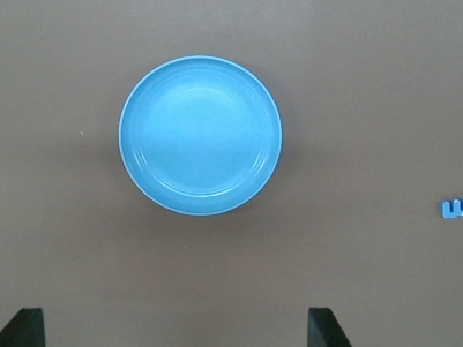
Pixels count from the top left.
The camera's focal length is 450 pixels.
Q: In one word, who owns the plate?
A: Unknown
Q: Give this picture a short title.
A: Blue plate on grey surface
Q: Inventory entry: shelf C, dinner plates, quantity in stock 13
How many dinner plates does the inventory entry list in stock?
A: The entry lists 13 dinner plates in stock.
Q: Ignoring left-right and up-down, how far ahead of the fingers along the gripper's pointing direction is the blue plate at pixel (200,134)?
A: Along where the gripper points, the separation between its tips and the blue plate at pixel (200,134) is 40.4 cm.
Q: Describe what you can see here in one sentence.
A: A round blue plate sits on a plain grey-brown surface, with a small blue object partly in view at the right edge and two dark gripper tips at the bottom.
